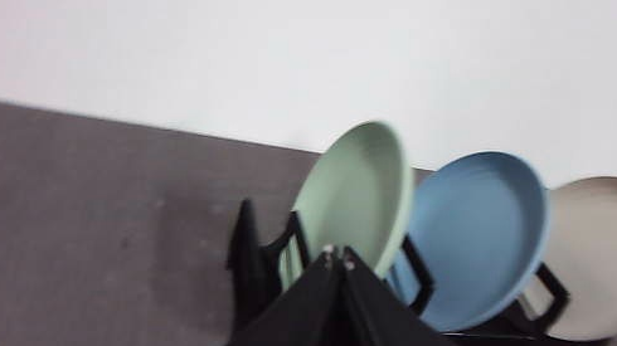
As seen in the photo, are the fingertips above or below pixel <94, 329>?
The fingertips appear above pixel <94, 329> in the photo.
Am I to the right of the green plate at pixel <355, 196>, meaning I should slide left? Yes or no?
no
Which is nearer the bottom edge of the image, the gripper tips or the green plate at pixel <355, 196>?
The gripper tips are nearer the bottom of the image than the green plate at pixel <355, 196>.
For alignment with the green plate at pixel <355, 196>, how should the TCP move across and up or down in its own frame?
You'd move 0.017 m to the right and 0.158 m down.
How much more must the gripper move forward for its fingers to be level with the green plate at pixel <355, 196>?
0.374 m ahead.
